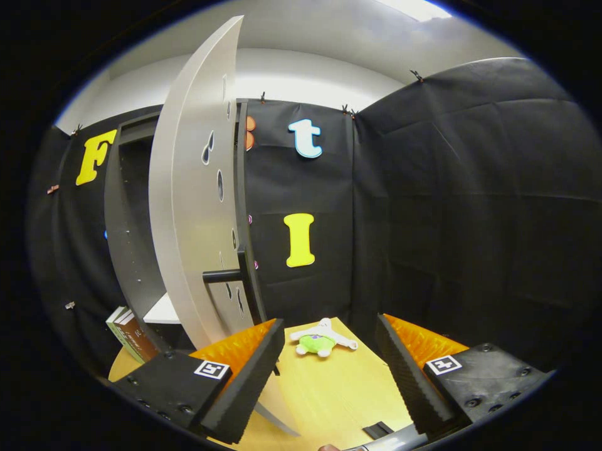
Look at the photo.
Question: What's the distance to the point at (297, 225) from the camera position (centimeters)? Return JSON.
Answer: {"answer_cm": 115}

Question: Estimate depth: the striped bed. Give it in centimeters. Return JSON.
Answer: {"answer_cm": null}

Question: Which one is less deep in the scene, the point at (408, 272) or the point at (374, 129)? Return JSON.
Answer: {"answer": "point at (408, 272)"}

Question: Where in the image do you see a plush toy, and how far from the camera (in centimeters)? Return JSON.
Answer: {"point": [320, 340], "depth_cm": 67}

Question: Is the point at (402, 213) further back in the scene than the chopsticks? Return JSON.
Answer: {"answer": null}

